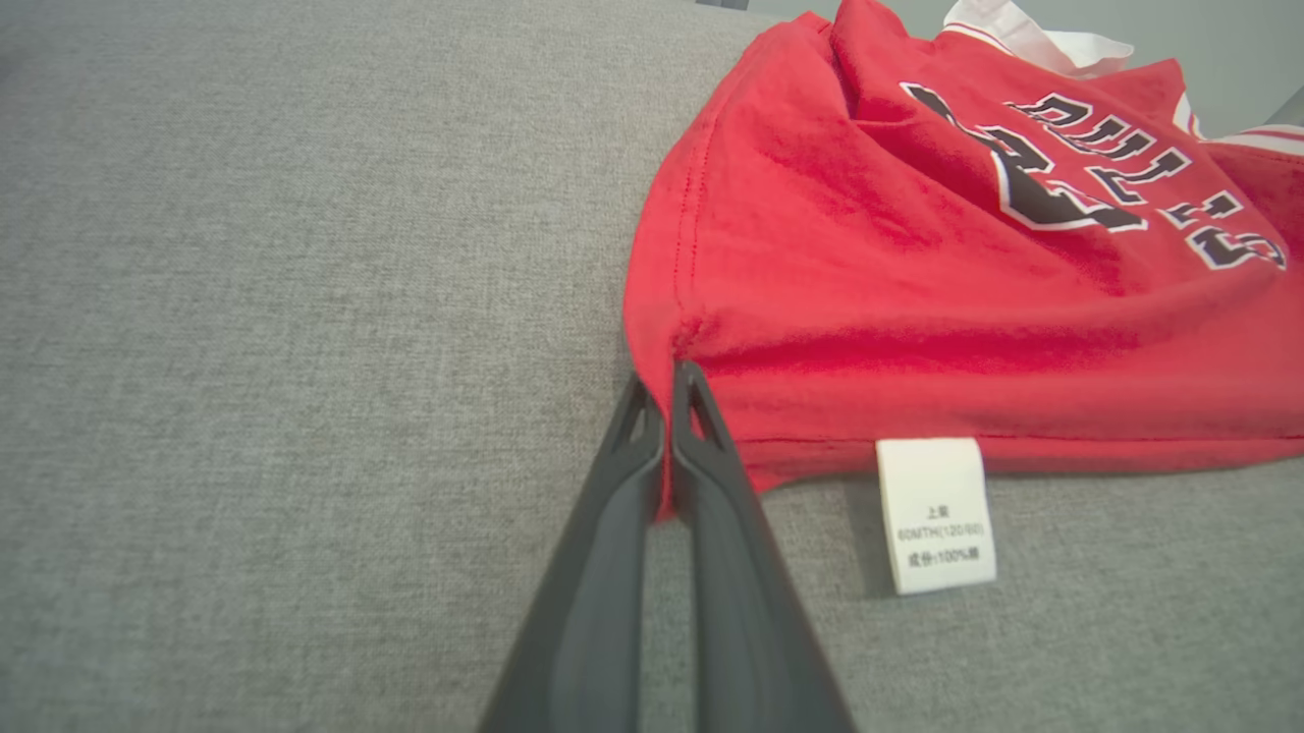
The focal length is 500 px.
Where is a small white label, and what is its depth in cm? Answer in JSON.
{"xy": [930, 469], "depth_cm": 11.8}
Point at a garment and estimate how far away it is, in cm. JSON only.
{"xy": [962, 250], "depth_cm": 17.2}
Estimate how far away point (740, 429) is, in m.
0.12
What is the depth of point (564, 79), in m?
0.20
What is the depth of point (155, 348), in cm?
11.0
